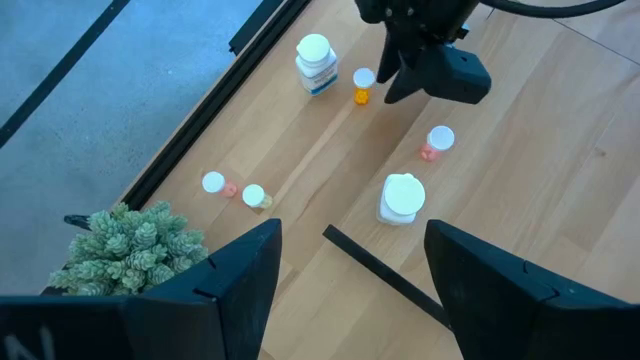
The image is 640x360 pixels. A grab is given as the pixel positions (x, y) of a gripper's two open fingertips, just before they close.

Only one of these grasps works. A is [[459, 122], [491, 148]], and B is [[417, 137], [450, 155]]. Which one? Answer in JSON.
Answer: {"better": "B", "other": "misses"}

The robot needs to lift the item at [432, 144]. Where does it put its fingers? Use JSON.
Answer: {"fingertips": [[417, 133], [450, 159]]}

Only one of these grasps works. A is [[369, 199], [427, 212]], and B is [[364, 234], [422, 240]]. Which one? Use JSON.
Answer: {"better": "A", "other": "misses"}

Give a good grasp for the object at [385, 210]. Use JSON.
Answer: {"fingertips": [[371, 195], [428, 206]]}

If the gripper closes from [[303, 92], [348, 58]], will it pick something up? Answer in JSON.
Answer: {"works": false, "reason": "slips"}

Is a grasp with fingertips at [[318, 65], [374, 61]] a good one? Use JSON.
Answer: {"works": false, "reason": "finger_hits_object"}

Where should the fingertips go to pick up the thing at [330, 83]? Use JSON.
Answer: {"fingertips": [[293, 79], [337, 46]]}

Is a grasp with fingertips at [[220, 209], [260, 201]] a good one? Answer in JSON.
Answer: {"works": false, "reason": "finger_hits_object"}

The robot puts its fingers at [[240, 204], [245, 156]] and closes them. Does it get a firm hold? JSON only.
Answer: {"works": false, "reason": "slips"}

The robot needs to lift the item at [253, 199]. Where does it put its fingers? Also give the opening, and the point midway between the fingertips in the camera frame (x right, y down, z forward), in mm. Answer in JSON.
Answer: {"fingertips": [[250, 215], [268, 182]], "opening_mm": 48, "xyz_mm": [-83, 20, 426]}

